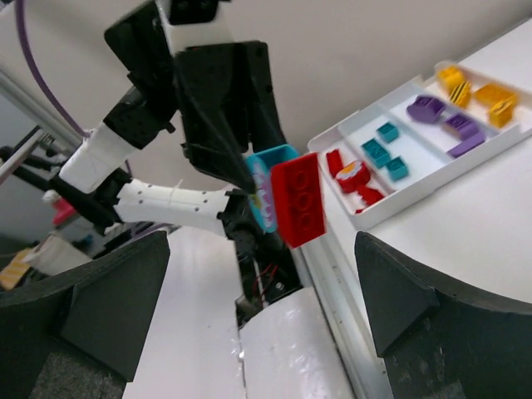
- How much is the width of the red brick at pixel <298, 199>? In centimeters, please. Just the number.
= 3.4
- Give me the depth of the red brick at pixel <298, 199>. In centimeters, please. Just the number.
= 22.0
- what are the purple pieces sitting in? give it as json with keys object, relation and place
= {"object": "purple pieces", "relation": "in", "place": "white divided tray"}
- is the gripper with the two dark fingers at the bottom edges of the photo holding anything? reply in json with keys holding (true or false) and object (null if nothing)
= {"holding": false, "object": null}
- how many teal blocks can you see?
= there are three teal blocks.
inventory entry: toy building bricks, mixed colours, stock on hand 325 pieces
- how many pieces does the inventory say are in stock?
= the inventory lists 325 pieces in stock.
